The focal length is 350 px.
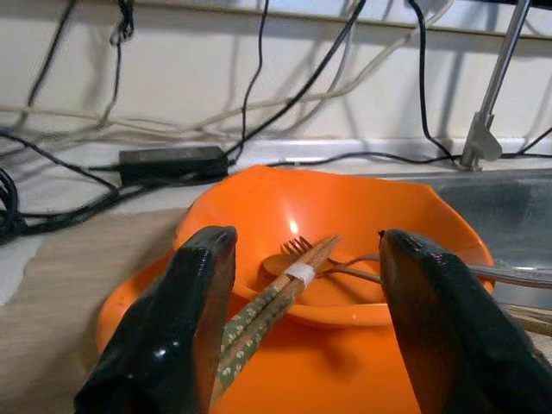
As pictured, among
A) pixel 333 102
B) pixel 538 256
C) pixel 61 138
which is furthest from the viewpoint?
pixel 538 256

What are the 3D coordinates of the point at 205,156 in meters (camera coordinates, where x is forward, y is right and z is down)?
(0.450, -0.093, -0.067)

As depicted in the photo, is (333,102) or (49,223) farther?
(333,102)

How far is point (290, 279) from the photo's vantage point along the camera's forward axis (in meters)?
0.16

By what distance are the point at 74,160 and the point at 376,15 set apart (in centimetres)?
42.7

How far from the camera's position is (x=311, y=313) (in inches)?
6.36

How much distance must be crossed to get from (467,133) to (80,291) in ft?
2.04

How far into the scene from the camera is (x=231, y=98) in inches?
18.66

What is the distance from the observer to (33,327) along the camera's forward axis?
0.698 ft

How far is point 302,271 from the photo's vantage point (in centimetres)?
17.5

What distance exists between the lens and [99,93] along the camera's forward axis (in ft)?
1.42

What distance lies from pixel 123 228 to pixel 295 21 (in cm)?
33.2

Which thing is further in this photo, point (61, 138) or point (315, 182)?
point (61, 138)

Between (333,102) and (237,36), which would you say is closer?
(237,36)

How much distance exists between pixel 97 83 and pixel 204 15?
15.5 cm

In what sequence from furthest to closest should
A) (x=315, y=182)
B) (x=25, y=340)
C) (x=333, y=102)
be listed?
(x=333, y=102), (x=315, y=182), (x=25, y=340)

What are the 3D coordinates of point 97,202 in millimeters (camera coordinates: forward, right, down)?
(372, -191, -7)

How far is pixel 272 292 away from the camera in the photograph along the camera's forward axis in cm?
14.8

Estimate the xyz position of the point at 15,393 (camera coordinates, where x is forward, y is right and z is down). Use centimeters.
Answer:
(17.5, -13.1, 9.2)

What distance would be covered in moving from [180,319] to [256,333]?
65mm

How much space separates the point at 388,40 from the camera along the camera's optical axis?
0.50m

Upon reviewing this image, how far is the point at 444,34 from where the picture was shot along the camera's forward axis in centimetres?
51.7

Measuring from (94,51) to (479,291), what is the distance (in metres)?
0.47
